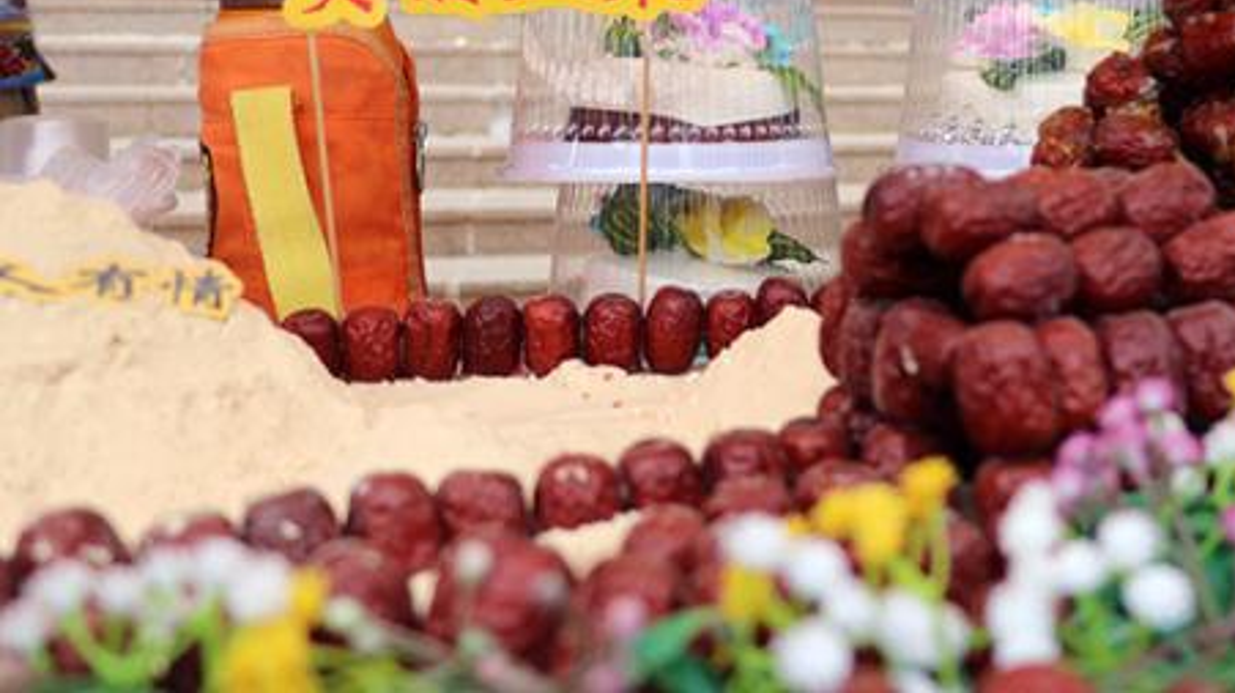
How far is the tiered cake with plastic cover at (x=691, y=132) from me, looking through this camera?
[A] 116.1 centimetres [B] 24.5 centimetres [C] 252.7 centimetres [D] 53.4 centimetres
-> [C] 252.7 centimetres
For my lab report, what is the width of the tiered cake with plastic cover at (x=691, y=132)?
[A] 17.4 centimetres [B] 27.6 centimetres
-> [B] 27.6 centimetres
